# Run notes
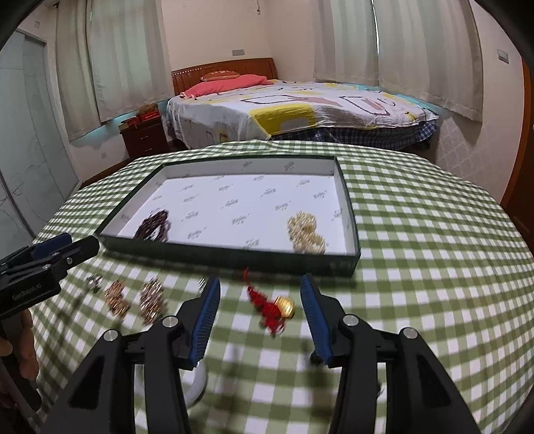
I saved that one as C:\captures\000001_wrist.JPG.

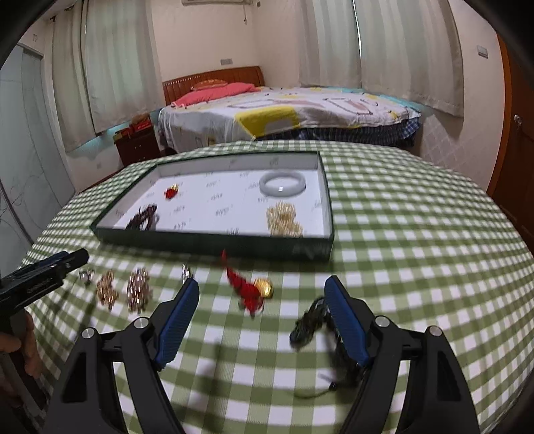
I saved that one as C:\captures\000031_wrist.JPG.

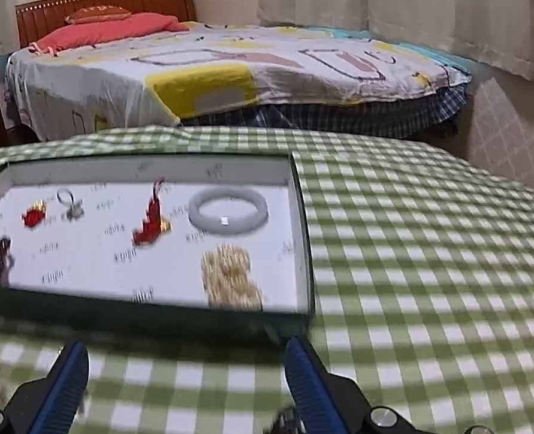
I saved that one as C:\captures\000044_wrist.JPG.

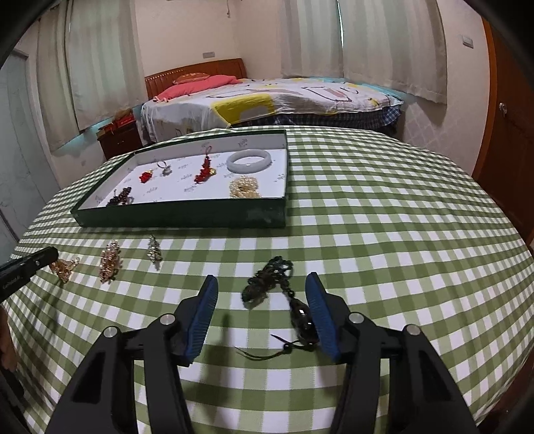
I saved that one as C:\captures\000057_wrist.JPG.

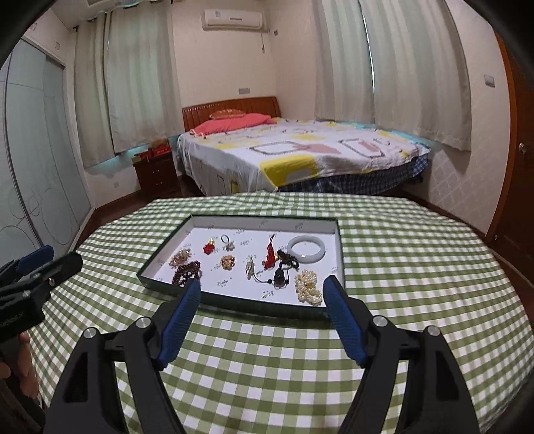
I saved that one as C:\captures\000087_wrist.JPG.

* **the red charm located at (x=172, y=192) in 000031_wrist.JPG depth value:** 12.6 in
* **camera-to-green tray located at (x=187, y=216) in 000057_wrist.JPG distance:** 7.7 in
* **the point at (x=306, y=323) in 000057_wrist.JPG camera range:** 4.6 in
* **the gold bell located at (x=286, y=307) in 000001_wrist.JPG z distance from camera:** 6.4 in
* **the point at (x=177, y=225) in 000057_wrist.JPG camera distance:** 8.2 in
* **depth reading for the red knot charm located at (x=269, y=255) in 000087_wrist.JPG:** 13.7 in
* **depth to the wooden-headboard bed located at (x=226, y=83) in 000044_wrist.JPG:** 25.4 in
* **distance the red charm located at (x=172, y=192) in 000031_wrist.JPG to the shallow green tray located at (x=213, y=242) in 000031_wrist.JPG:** 7.3 in
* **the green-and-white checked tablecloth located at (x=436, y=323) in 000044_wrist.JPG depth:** 8.9 in
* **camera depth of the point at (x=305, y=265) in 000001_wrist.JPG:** 7.0 in
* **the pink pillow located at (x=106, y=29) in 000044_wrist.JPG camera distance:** 71.7 in
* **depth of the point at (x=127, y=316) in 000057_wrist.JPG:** 5.3 in
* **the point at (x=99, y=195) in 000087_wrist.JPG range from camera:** 78.6 in
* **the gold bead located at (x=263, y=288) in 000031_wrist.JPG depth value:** 6.6 in
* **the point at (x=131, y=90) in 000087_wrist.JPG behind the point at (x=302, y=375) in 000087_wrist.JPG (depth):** 55.8 in
